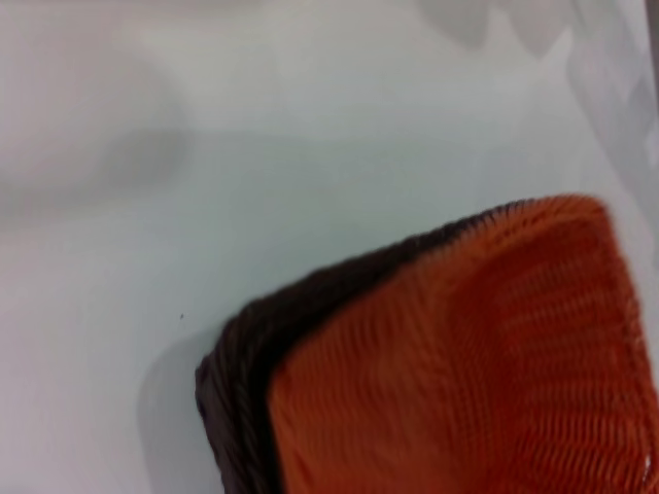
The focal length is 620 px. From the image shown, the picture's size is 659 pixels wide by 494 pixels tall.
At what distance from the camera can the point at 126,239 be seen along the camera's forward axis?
0.333 m

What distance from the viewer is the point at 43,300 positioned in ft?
1.019

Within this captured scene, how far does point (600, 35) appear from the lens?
0.571 meters

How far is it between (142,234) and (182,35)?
0.370 feet

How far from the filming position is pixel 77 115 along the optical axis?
0.319m

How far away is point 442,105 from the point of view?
0.462 m

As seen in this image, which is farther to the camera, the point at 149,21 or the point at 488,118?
the point at 488,118

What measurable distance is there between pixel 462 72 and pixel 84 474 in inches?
14.46

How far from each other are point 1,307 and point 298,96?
8.06 inches

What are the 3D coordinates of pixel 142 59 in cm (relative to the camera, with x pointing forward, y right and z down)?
(33.7, -10.4, -10.2)

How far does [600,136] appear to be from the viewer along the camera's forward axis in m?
0.573

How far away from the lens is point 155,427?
34.4 centimetres

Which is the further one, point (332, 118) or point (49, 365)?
point (332, 118)

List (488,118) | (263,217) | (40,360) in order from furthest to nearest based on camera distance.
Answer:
(488,118)
(263,217)
(40,360)

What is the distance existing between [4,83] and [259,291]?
0.172 m

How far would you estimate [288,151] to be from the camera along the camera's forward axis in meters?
0.388

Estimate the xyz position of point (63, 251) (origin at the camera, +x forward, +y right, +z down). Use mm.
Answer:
(315, -137, 2)

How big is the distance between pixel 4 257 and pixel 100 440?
0.106 m

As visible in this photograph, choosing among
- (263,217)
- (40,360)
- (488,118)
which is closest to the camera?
(40,360)

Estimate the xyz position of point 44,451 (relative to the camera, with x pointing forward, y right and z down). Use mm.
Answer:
(312, -145, 101)

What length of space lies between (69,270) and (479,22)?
34.8 centimetres

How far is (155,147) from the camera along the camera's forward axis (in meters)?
0.341

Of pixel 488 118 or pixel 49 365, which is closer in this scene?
pixel 49 365
